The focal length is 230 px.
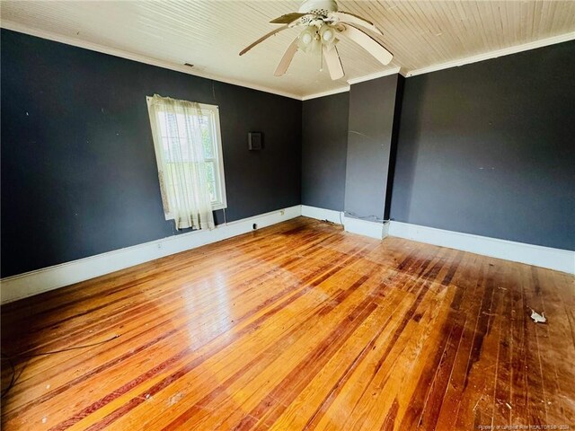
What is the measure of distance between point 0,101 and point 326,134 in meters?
4.52

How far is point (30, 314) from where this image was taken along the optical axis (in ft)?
7.33

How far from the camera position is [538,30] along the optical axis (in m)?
2.45

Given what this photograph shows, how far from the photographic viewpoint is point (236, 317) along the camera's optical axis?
217cm

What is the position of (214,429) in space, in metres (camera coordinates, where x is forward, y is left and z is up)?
(1.27, 0.40, -1.18)

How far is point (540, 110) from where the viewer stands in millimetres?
2824

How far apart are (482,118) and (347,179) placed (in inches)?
80.8

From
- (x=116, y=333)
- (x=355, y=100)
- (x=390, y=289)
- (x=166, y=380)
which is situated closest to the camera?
(x=166, y=380)

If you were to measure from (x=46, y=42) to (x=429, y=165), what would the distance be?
5.04 metres

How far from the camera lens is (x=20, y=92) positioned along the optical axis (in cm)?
229

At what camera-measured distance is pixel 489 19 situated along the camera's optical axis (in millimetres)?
2225

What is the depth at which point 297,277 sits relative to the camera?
285 centimetres

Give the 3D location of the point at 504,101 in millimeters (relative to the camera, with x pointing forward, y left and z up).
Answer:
(3021, -2840, 1499)

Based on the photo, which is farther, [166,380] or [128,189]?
[128,189]

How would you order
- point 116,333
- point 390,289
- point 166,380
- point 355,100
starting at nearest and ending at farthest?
point 166,380 → point 116,333 → point 390,289 → point 355,100

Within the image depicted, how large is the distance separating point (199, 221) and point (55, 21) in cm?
259

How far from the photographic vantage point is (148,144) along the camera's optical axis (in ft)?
10.2

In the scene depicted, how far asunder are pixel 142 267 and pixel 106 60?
257cm

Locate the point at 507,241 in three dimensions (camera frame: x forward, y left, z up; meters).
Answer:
(3.22, -3.06, -0.36)

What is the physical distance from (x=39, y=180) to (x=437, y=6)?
14.0 ft

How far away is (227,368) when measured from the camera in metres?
1.64

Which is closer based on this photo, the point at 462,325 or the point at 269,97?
the point at 462,325
